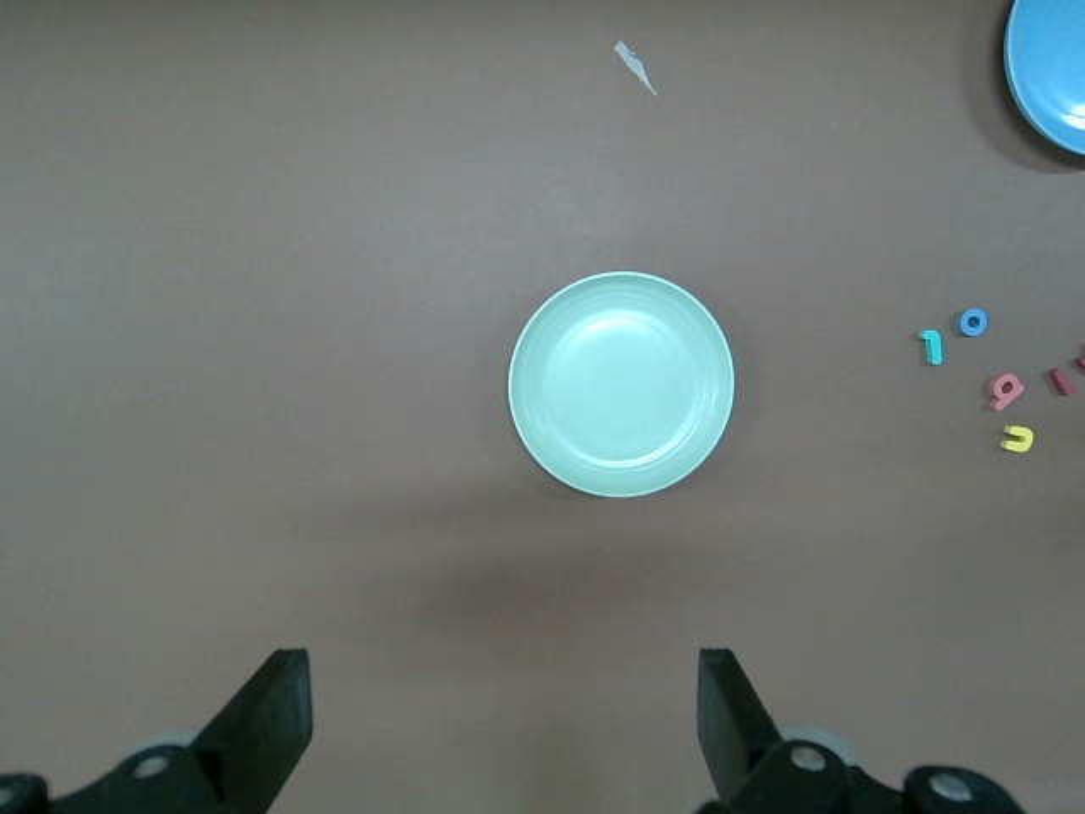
For my lab report, what is the width of the green plate @ column 621, row 407?
=> 19.9 cm.
